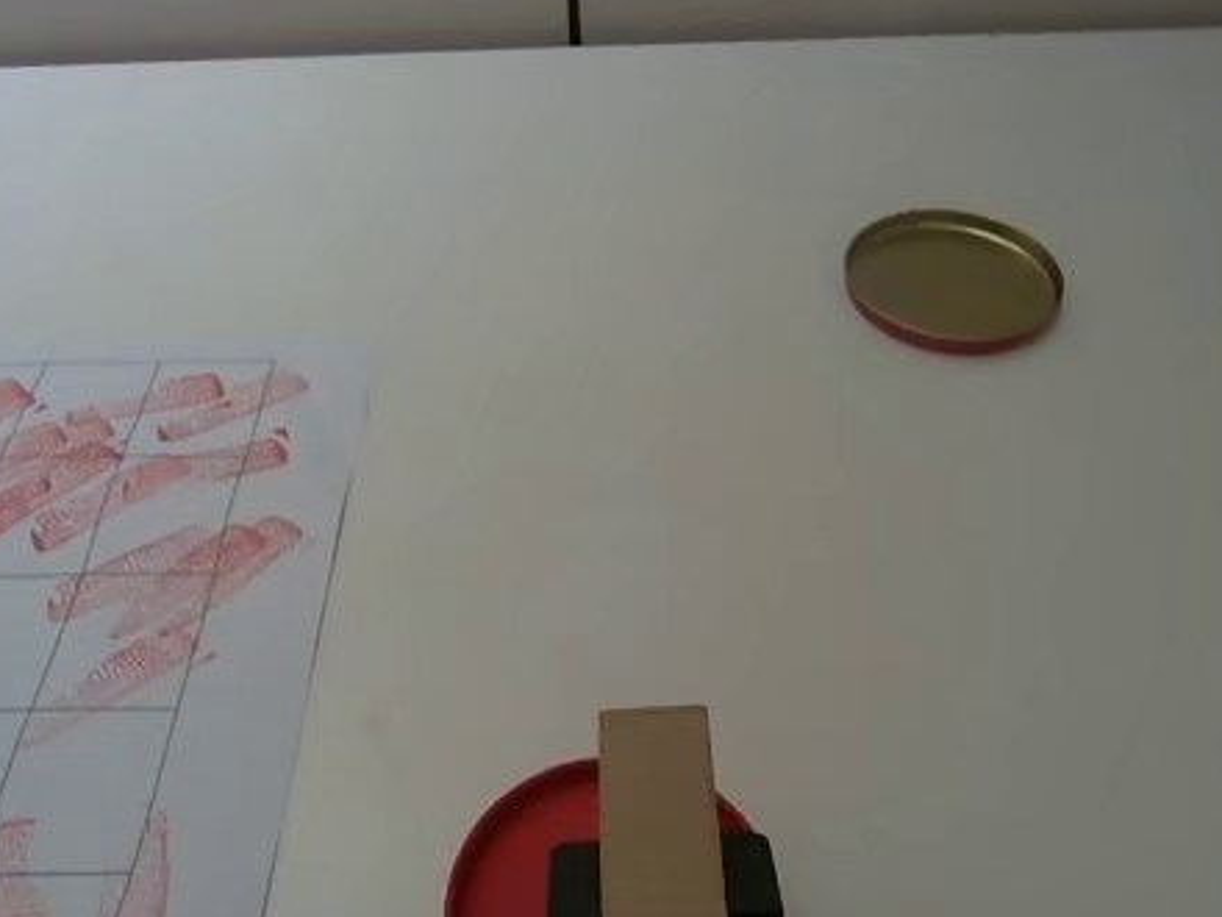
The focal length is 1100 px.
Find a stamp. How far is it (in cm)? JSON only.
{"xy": [659, 823], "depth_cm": 16.4}
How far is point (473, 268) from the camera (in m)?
0.344
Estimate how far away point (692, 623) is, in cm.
26.8
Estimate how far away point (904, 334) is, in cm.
32.4
